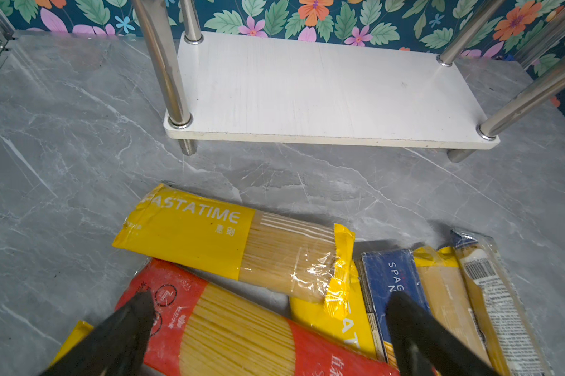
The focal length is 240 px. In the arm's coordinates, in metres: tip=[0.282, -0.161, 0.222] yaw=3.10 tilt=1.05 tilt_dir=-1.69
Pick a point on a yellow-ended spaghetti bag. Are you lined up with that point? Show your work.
Yellow-ended spaghetti bag: pixel (277, 252)
Going straight down, the gripper lands at: (245, 324)
Error right in the picture ≈ 0.031 m
Error up in the picture ≈ 0.063 m
Picture right, in the arm's axes = (cos(yaw), sin(yaw)) = (cos(3.10), sin(3.10)) = (-0.999, 0.042)
Picture up, in the arm's axes = (-sin(yaw), cos(yaw)) = (-0.042, -0.999)
Move = error right * picture right + error up * picture up = 0.031 * (-0.999, 0.042) + 0.063 * (-0.042, -0.999) = (-0.034, -0.062) m
Goal = tip + move = (0.282, -0.161) + (-0.034, -0.062) = (0.248, -0.223) m
Length of the move = sqrt((-0.034)^2 + (-0.062)^2) = 0.071 m
Lined up (within 0.02 m)? 0.071 >= 0.02, so no
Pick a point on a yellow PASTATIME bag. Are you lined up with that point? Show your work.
Yellow PASTATIME bag: pixel (187, 229)
Going straight down, the gripper lands at: (245, 324)
Error right in the picture ≈ -0.071 m
Error up in the picture ≈ 0.088 m
Picture right, in the arm's axes = (cos(yaw), sin(yaw)) = (cos(3.10), sin(3.10)) = (-0.999, 0.042)
Picture up, in the arm's axes = (-sin(yaw), cos(yaw)) = (-0.042, -0.999)
Move = error right * picture right + error up * picture up = -0.071 * (-0.999, 0.042) + 0.088 * (-0.042, -0.999) = (0.067, -0.091) m
Goal = tip + move = (0.282, -0.161) + (0.067, -0.091) = (0.349, -0.252) m
Length of the move = sqrt(0.067^2 + (-0.091)^2) = 0.113 m
Lined up (within 0.02 m)? 0.113 >= 0.02, so no
